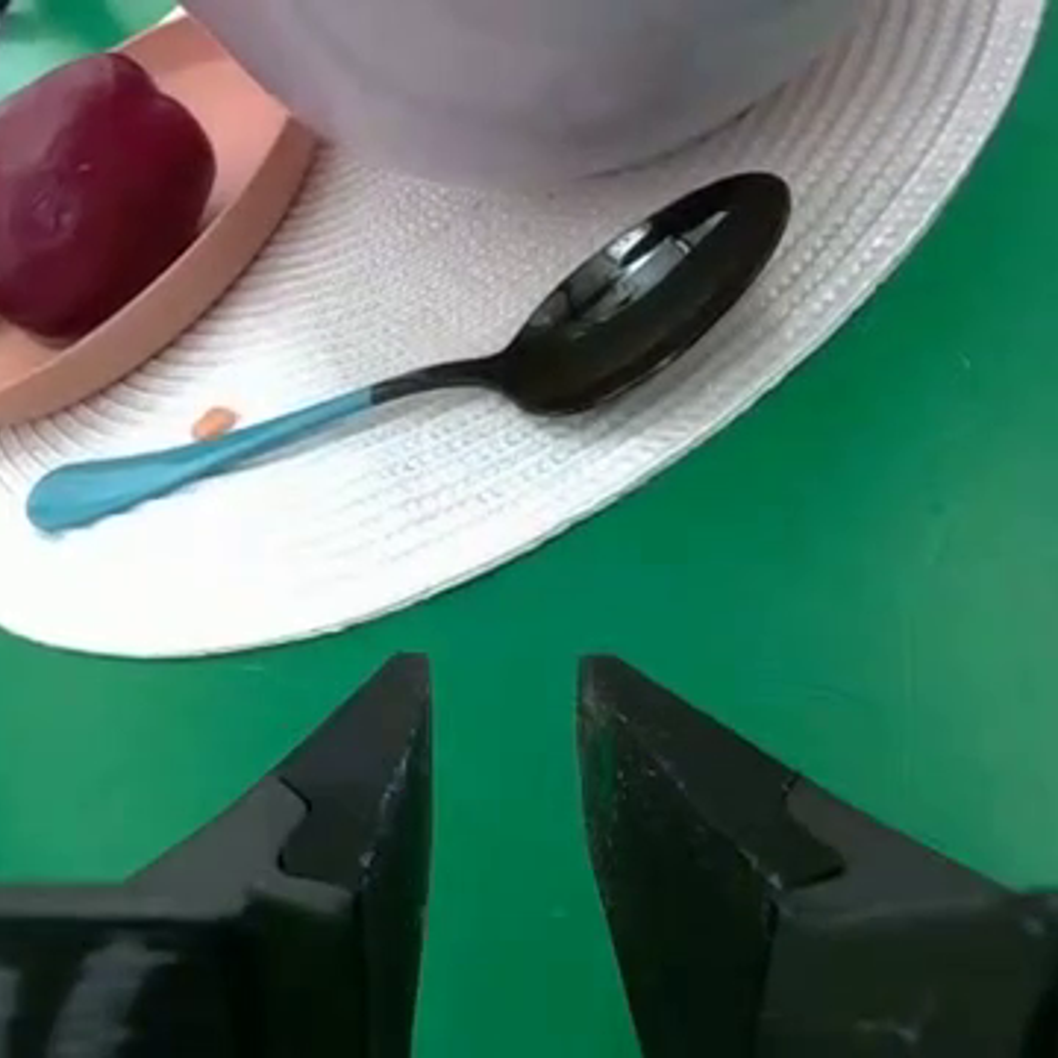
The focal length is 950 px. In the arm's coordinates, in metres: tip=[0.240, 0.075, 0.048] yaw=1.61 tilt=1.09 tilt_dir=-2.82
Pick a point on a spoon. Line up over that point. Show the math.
Spoon: pixel (436, 386)
Where the gripper would land: (649, 852)
Offset right in the image ≈ -0.030 m
Offset up in the image ≈ 0.109 m
Image right, in the arm's axes = (cos(yaw), sin(yaw)) = (cos(1.61), sin(1.61)) = (-0.039, 0.999)
Image up, in the arm's axes = (-sin(yaw), cos(yaw)) = (-0.999, -0.039)
Move = offset right × image right + offset up × image up = -0.030 × (-0.039, 0.999) + 0.109 × (-0.999, -0.039) = (-0.108, -0.034) m
New position = tip + move = (0.240, 0.075) + (-0.108, -0.034) = (0.132, 0.041) m
Length of the move = √((-0.108)² + (-0.034)²) = 0.113 m
Lined up to begin with (within 0.02 m)? 0.113 ≥ 0.02, so no
